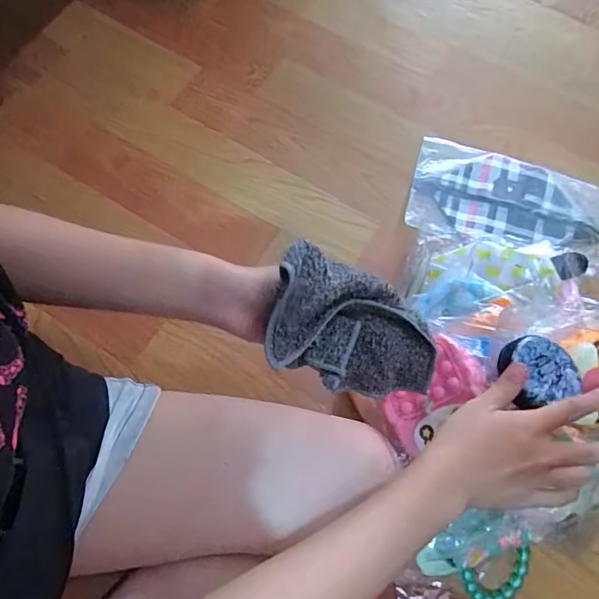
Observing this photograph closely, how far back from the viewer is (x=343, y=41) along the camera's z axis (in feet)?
2.40

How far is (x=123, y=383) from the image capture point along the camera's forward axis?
0.49 meters

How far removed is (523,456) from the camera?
356 millimetres

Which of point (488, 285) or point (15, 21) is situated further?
point (15, 21)

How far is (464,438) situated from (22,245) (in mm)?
350

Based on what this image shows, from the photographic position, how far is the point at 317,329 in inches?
14.02

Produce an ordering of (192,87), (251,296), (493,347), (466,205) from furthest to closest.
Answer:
(192,87), (466,205), (493,347), (251,296)

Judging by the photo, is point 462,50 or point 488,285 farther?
point 462,50

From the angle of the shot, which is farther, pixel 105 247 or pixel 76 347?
pixel 76 347

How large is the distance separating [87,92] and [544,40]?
2.230 ft

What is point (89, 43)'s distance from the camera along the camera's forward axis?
2.349ft

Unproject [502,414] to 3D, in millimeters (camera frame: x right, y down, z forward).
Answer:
(154, 88, 368)

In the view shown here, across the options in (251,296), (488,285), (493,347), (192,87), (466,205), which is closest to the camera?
(251,296)

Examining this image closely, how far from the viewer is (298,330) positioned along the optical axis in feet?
1.14

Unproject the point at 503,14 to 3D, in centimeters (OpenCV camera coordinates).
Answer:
(31.9, -44.7, 76.0)

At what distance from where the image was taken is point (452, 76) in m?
0.72

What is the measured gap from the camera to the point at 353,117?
0.69 metres

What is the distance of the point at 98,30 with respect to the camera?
28.46 inches

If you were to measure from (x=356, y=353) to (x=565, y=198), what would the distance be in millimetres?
436

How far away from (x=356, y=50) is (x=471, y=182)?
0.27 meters

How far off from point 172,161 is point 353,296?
41.4 centimetres

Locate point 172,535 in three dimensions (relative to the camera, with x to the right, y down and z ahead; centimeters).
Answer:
(-11.2, 20.7, 42.5)

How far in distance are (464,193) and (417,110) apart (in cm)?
15.1
